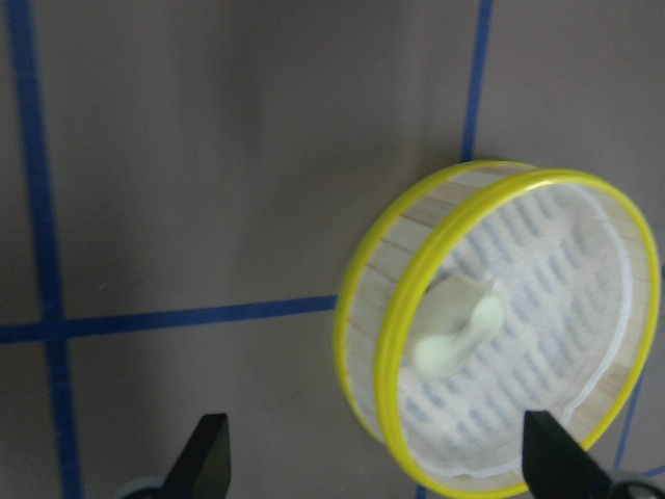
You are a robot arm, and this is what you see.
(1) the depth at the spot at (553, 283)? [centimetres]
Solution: 33.3 centimetres
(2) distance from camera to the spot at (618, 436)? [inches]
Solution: 18.7 inches
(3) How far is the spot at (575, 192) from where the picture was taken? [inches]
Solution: 12.0 inches
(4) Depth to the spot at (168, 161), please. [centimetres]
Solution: 23.9 centimetres
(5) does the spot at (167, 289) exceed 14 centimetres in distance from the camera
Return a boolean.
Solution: true
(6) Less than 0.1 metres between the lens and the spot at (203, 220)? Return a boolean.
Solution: false
